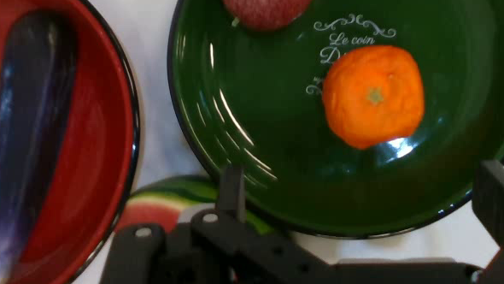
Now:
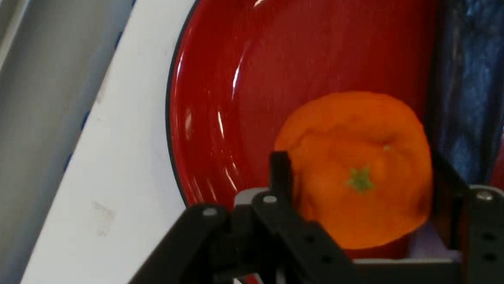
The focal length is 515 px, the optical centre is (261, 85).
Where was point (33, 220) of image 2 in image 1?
out of view
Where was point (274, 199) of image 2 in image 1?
on the gripper
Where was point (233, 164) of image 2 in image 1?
out of view
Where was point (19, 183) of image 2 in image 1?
out of view
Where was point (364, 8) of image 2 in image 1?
out of view
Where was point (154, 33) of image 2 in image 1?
out of view
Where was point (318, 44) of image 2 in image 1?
out of view
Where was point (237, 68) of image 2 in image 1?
out of view
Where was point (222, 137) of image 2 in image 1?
out of view
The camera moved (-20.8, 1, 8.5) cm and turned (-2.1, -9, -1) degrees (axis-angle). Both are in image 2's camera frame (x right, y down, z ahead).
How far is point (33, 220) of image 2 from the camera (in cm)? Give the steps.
In image 1: out of view, so can't triangulate
Depth ~ 64.2 cm
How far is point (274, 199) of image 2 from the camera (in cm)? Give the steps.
In image 1: it moves with the camera, so can't triangulate
Depth ~ 13.4 cm
